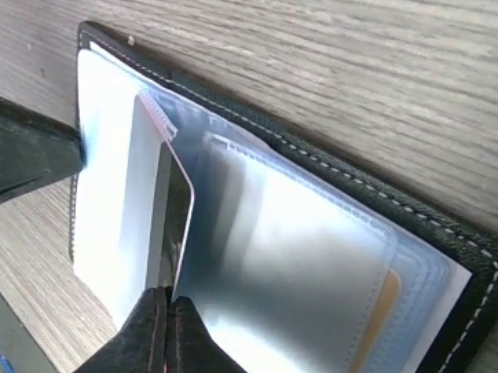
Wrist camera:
Tell me the sideways offset of the card holder at (392, 314) relative to the end effector.
Answer:
1.8 inches right
